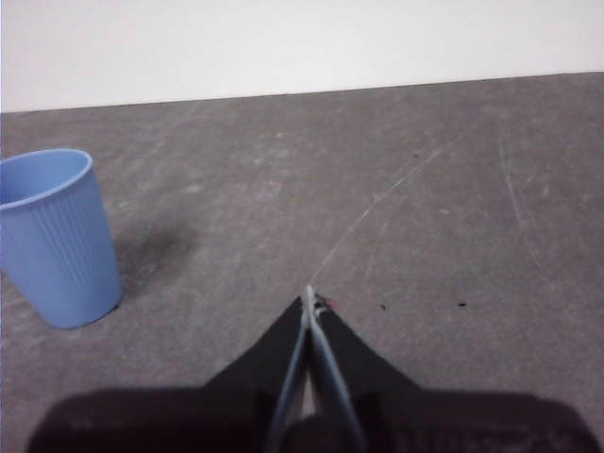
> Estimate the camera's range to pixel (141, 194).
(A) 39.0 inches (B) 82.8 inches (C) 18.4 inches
(C)
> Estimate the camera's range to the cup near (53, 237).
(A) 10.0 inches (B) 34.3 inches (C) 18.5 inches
(A)
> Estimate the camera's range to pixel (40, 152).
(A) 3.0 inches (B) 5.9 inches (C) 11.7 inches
(C)
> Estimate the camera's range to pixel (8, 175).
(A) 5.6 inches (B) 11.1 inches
(B)
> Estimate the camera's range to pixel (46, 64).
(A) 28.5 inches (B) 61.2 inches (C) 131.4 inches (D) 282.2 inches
(A)
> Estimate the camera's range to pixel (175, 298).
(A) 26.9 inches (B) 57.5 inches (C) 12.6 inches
(C)
